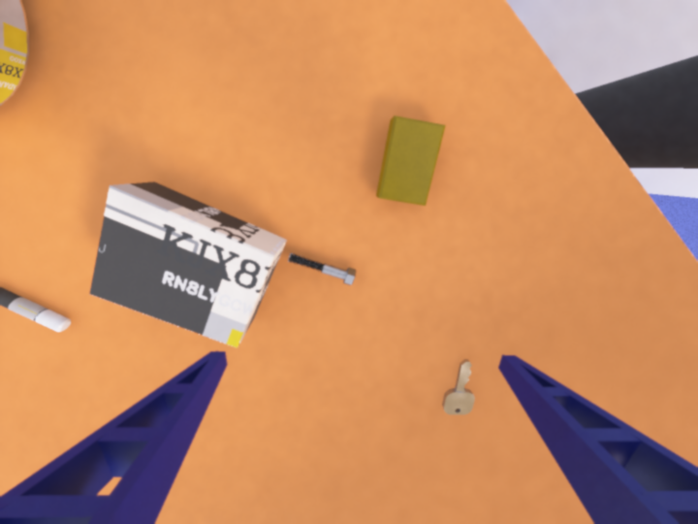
The camera's distance to the box at [182, 261] comes out to 12.8 cm.
The camera's distance to the key at [460, 394] comes out to 19.2 cm.
The camera's distance to the bolt at [326, 269] comes out to 15.6 cm.
The camera's distance to the block at [409, 160] comes out to 13.0 cm.
